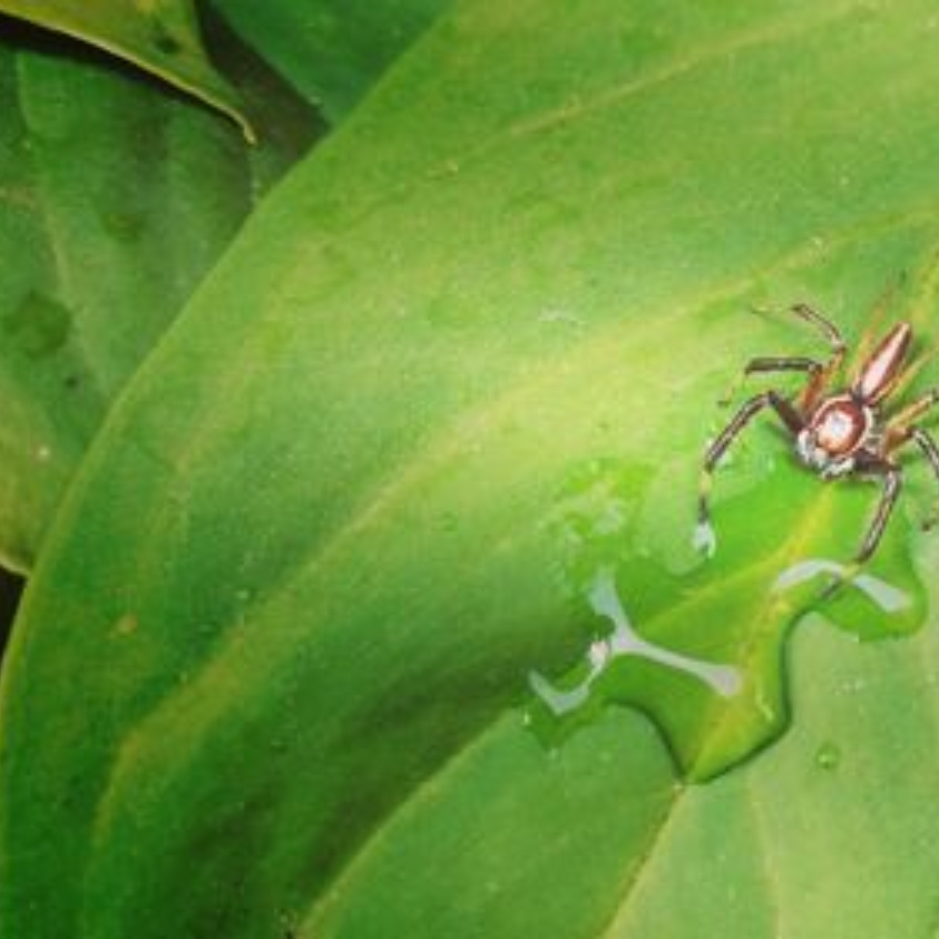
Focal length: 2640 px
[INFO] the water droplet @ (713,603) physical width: 2cm.
